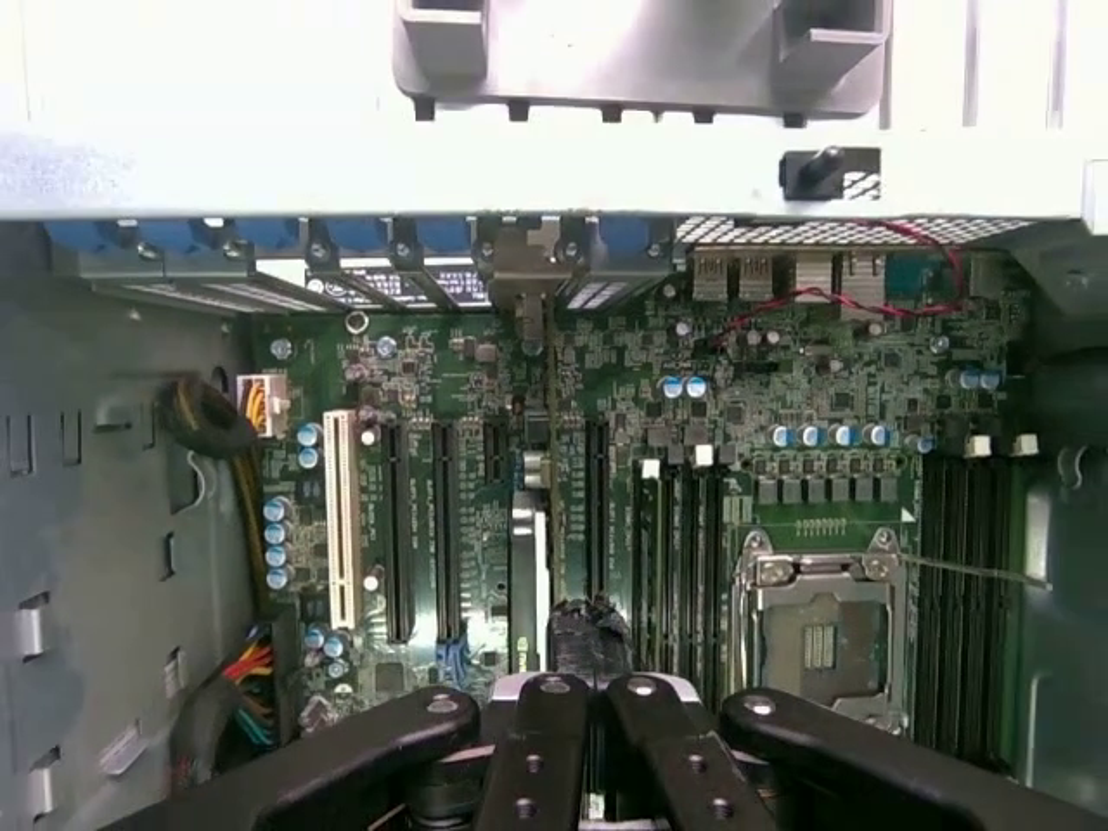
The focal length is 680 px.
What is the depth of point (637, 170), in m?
0.126
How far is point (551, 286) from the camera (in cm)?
18.8
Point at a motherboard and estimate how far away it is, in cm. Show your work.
Location: (689, 459)
Edge pixels: (266, 494), (922, 492)
Apparent size = √((922 − 266)² + (494 − 492)²) = 656 px
True size ≈ 27.3 cm
Depth = focal length × true size ÷ apparent size = 680 × 27.3 ÷ 656 = 28.3 cm
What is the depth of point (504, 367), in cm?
27.6
